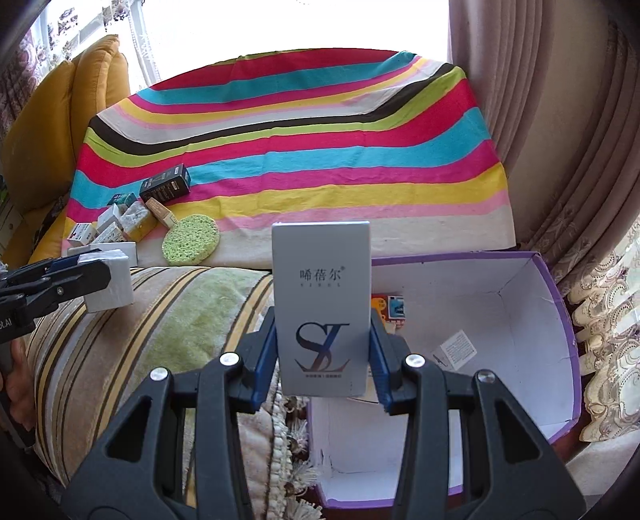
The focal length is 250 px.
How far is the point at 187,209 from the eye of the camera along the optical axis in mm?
324

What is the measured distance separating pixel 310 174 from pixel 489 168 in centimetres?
28.0

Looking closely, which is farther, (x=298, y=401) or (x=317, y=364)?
(x=298, y=401)

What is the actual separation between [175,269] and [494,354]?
0.420 m

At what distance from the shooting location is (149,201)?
300 mm

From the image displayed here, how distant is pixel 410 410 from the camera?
0.205ft

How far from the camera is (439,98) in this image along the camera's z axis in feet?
1.188

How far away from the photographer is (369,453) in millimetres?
217

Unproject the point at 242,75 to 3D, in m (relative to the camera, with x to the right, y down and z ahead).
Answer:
(-0.232, -0.495, 0.545)

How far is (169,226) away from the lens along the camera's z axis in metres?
0.281

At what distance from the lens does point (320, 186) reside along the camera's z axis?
0.334 m

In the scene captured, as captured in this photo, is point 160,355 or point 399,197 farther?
point 399,197

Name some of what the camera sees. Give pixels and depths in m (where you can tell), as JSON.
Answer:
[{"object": "purple bin", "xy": [556, 288]}, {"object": "tall white carton", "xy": [320, 280], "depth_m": 0.097}]

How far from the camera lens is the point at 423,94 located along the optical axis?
38.5 cm

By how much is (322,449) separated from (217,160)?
0.467 metres

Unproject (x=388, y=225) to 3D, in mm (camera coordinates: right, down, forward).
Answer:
(77, -28, 287)

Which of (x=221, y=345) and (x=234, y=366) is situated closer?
(x=234, y=366)

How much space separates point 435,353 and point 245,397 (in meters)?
0.283
